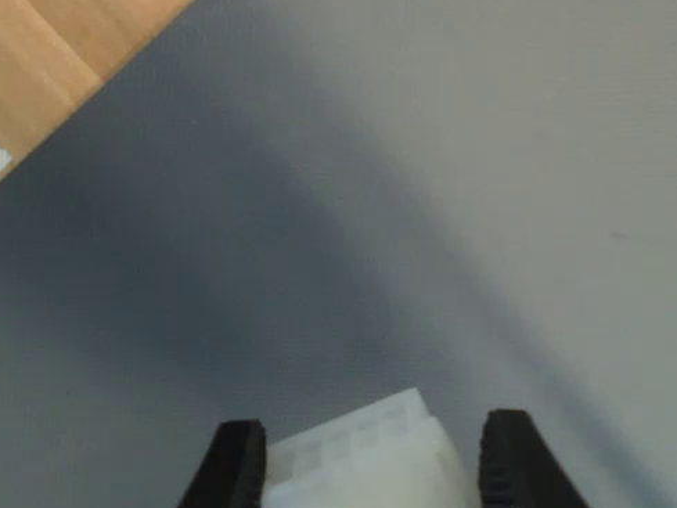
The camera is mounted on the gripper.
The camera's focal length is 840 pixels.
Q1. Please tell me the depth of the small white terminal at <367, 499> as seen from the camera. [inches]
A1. 4.3 in.

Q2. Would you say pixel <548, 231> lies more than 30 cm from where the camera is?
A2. No.

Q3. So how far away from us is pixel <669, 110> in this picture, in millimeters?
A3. 132 mm.

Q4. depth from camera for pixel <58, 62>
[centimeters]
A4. 13.0 cm.

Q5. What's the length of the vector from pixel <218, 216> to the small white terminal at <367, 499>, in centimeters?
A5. 5.3 cm.

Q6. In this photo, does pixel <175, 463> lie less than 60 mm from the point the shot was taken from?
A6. No.

